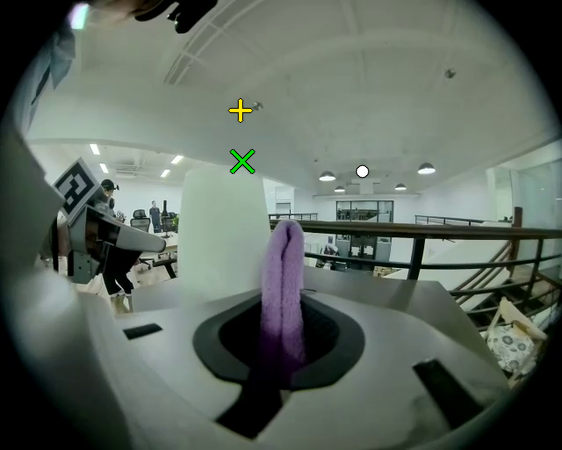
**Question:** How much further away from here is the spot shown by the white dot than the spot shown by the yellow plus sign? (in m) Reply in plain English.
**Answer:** 2.50 m more distance.

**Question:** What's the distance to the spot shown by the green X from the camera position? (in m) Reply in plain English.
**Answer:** Maybe 2.96 m.

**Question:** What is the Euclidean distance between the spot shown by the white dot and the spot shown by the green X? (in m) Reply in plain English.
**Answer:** Around 4.67 m.

